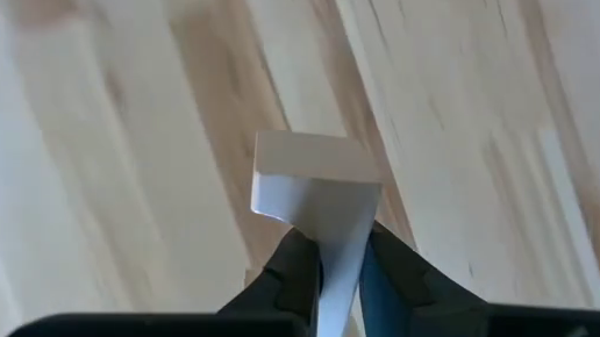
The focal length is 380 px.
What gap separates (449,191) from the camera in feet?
0.661

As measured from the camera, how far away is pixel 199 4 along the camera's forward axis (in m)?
0.202

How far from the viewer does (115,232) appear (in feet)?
0.687

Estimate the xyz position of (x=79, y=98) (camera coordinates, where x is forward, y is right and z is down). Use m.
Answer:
(0.207, -0.121, -0.039)

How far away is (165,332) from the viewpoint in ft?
0.114

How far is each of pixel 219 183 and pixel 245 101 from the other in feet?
0.152

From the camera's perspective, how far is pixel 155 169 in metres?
0.207

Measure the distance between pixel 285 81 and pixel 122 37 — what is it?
9.2 centimetres

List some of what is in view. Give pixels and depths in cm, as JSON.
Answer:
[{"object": "plain light-wood block", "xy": [313, 189], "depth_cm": 8.8}]

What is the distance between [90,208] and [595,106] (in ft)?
0.917

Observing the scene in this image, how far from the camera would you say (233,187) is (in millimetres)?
206

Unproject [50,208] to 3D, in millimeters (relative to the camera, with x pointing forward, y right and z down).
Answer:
(210, -140, 23)

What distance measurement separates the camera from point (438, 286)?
68 mm

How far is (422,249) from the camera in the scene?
0.667 feet

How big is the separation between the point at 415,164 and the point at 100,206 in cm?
17.5
